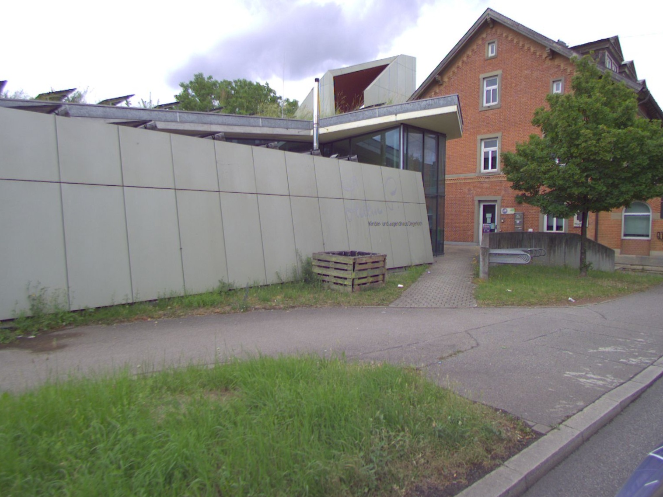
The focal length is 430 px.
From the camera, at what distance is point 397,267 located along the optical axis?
1319 cm

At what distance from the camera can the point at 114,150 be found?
24.7 feet

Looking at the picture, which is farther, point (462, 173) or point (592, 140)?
point (462, 173)

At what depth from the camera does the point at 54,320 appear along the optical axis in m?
6.36

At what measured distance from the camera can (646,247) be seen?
19868mm

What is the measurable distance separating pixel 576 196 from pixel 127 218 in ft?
43.3

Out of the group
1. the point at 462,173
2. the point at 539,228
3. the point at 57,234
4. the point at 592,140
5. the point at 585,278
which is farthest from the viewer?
the point at 462,173

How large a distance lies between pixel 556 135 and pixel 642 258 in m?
9.24

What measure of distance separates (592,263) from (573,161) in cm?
698

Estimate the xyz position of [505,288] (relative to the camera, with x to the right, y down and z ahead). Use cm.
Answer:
(421, 93, 1071)

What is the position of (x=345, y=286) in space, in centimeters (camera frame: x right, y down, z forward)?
(31, 83, 990)

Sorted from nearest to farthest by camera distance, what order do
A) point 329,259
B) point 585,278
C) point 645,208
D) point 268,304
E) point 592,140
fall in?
point 268,304
point 329,259
point 592,140
point 585,278
point 645,208

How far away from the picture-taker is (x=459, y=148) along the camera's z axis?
82.9ft

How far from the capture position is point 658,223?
1936 cm

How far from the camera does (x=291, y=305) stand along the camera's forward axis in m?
8.24

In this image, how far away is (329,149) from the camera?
17.7 m

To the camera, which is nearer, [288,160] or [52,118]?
[52,118]

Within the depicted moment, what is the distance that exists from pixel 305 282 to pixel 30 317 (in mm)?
5369

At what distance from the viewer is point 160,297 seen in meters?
7.74

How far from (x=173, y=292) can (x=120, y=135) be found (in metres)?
2.90

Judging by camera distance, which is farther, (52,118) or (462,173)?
(462,173)

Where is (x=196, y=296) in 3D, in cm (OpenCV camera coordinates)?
(-252, 86, 800)

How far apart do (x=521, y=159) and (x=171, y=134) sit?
38.1 feet
